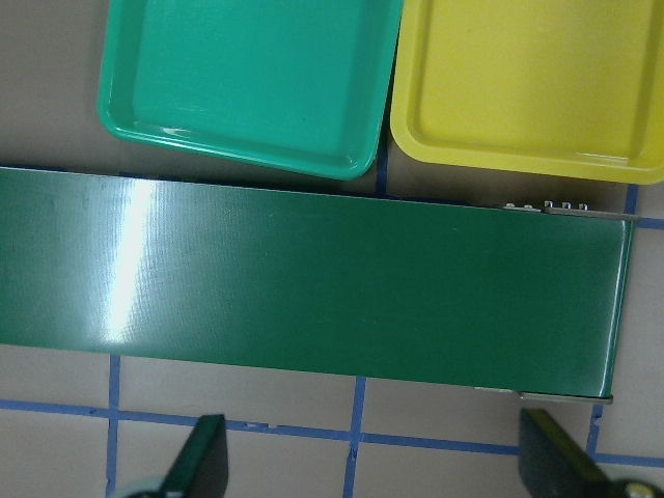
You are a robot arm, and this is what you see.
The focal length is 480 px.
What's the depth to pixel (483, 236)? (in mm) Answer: about 390 mm
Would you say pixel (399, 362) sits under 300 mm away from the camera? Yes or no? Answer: no
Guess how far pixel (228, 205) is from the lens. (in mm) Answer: about 394 mm
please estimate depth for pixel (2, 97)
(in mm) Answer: about 453 mm
